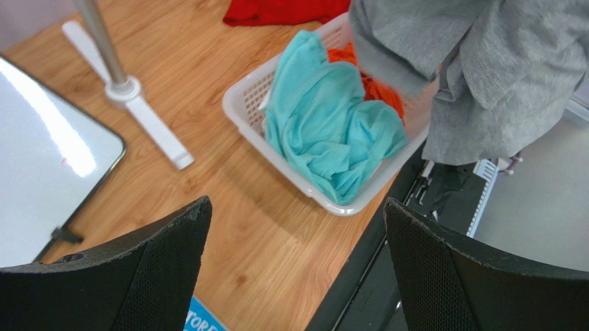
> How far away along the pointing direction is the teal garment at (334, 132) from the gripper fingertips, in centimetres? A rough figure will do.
roughly 26 cm
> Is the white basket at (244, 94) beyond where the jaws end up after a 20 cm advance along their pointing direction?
yes
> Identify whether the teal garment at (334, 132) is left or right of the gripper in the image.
right
